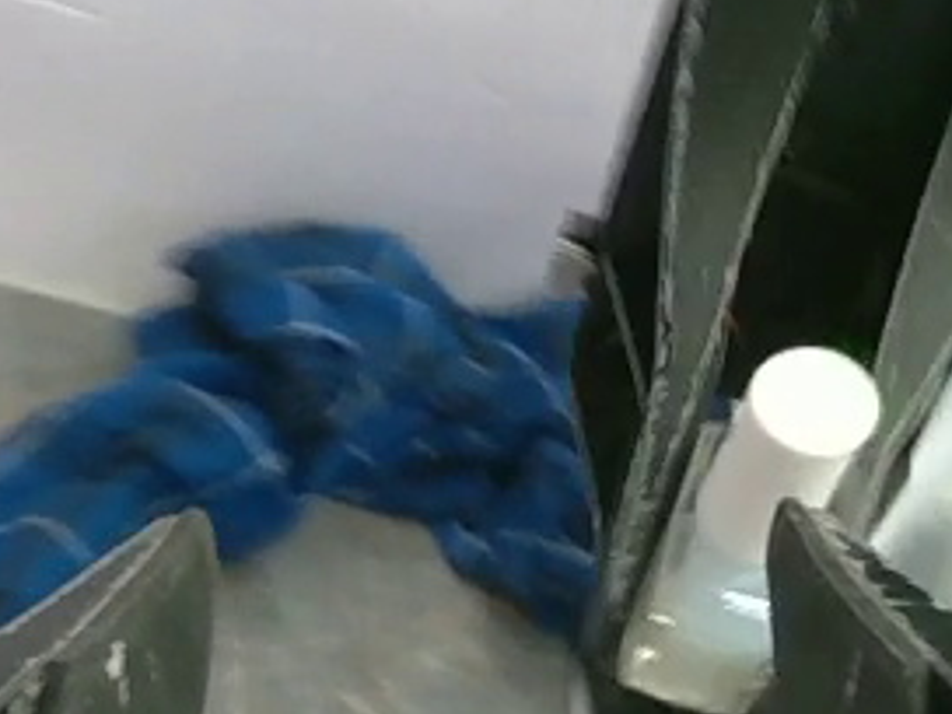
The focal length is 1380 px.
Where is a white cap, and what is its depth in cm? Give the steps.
Pixel: (810, 407)
Endpoints: (733, 420), (835, 488)
Span in the image = sqrt((835 - 733)**2 + (488 - 420)**2) = 123 px
Physical span ~ 1.5 cm
Depth = focal length * physical span / span in the image = 1380 * 1.5 / 123 = 16.8 cm
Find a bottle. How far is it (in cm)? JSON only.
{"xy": [701, 642], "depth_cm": 19.6}
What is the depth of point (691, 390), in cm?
20.9
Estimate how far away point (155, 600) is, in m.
0.124
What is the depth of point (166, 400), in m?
0.719
